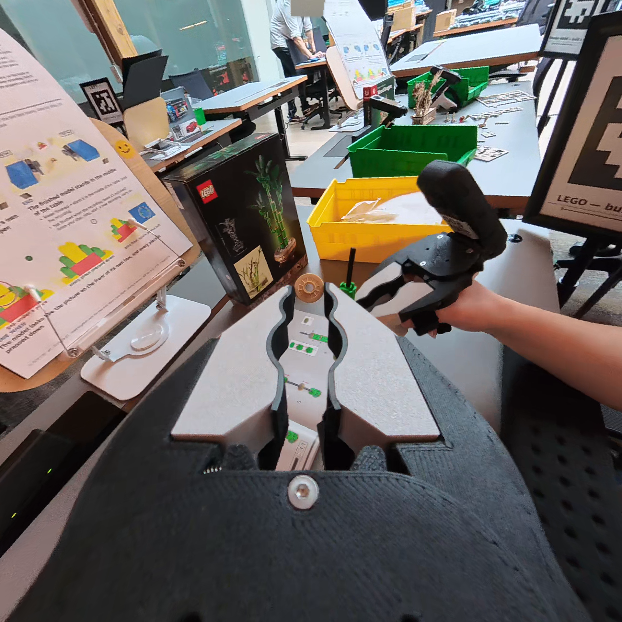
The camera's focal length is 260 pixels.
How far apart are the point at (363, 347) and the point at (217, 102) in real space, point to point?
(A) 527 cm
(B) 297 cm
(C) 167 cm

B

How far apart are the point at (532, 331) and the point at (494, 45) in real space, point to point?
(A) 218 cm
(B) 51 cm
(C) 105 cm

A

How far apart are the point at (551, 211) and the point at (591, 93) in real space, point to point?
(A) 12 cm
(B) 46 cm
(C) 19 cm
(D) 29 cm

C

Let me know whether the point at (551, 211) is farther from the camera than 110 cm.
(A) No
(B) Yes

A

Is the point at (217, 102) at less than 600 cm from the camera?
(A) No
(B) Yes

B

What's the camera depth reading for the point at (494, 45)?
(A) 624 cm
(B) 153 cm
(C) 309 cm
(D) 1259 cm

B

